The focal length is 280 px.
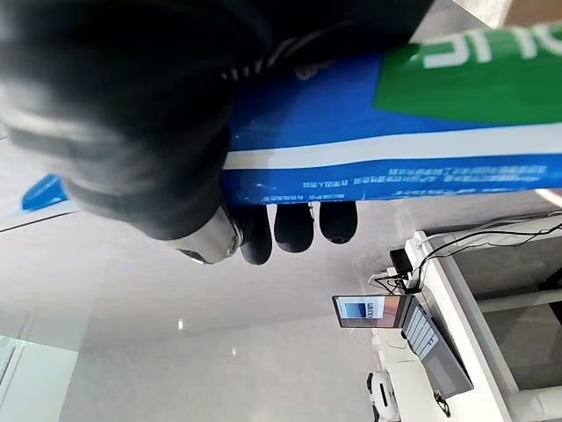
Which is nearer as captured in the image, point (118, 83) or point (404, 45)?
point (118, 83)

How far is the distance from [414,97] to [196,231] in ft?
0.236

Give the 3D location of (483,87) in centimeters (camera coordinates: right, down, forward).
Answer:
(5.2, -3.3, 6.6)

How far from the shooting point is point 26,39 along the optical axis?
0.144 feet

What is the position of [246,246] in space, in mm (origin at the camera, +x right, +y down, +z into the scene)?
(-10, 10, 126)

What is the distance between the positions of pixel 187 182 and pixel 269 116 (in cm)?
3.1

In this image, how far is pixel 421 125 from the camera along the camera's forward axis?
0.240 ft

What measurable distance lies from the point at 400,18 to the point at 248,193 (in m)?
0.062

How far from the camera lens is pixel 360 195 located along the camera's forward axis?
0.290 feet

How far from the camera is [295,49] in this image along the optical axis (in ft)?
0.243

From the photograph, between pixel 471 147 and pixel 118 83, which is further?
pixel 471 147

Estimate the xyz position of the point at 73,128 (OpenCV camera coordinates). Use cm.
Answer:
(-3.9, -1.9, 5.5)

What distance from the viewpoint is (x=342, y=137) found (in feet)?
0.258

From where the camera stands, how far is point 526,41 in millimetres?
65

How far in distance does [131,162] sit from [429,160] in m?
0.077

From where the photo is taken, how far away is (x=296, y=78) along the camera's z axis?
3.09 inches

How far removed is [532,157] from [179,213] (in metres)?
0.095

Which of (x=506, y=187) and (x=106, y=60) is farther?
(x=506, y=187)

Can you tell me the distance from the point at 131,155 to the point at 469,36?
0.088m

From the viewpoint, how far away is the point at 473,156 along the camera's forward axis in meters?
0.074

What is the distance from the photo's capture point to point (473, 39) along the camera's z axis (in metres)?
0.069
